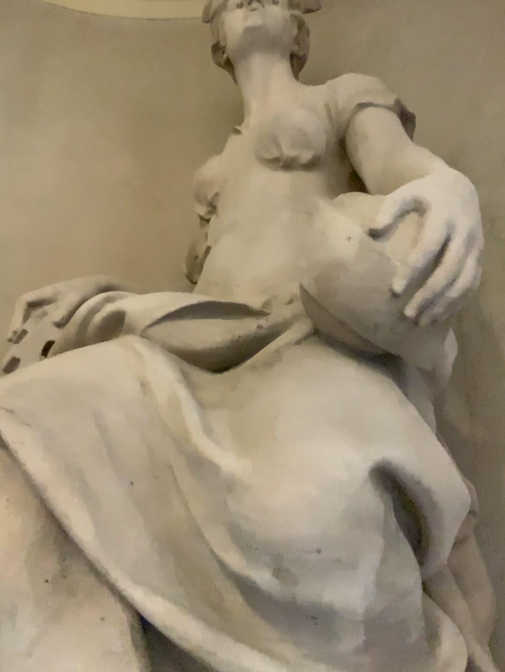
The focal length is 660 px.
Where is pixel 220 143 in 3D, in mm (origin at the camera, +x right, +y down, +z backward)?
(-153, -924, -3177)

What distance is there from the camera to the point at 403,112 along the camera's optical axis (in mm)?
2194

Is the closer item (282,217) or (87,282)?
(282,217)

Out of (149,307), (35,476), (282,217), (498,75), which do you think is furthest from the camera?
(498,75)

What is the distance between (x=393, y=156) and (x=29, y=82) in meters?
2.16

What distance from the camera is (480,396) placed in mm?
2187

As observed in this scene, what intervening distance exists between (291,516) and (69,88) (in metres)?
2.86

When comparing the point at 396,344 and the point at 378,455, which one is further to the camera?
the point at 396,344

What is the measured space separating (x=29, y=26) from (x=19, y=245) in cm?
128

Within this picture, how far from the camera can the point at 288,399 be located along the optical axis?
120 centimetres

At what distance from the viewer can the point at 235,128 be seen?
3197 millimetres

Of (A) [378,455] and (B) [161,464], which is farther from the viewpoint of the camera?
(B) [161,464]

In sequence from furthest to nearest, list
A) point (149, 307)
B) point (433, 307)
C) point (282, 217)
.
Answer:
point (282, 217), point (149, 307), point (433, 307)

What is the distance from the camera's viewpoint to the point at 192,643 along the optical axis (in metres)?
1.04

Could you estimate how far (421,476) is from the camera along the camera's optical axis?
3.94 feet

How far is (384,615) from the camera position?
1134mm

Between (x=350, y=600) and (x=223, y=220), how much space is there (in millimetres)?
1300

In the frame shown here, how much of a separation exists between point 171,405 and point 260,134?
1202 millimetres

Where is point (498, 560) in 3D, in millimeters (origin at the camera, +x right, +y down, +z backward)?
(721, 658, -1961)

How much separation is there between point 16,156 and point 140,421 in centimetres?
213

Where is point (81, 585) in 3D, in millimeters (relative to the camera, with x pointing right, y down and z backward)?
(-290, 423, -1124)

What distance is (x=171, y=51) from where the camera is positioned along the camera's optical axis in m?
3.44

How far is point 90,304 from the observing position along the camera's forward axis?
1.71 meters
